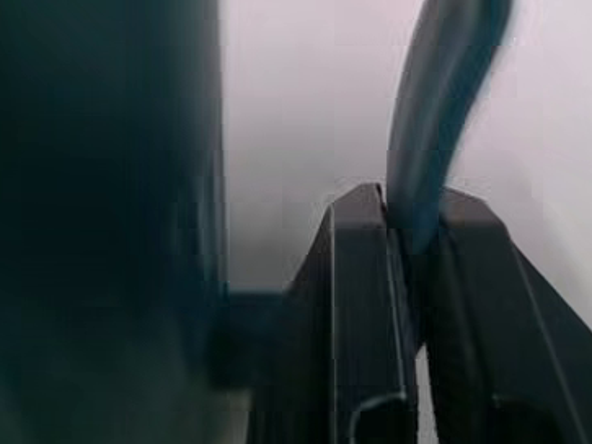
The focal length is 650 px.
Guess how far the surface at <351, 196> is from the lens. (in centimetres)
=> Around 8.1 centimeters
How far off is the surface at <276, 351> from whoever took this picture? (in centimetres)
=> Around 6.5 centimeters
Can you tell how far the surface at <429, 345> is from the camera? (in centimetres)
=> Around 7.2 centimeters
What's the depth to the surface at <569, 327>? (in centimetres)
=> Around 6.4 centimeters
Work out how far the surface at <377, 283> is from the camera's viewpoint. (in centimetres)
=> Around 6.7 centimeters
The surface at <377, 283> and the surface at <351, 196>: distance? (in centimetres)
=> Around 1.7 centimeters
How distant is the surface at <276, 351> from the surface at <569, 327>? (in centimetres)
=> Around 3.0 centimeters
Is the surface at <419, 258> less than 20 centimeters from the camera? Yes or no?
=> Yes
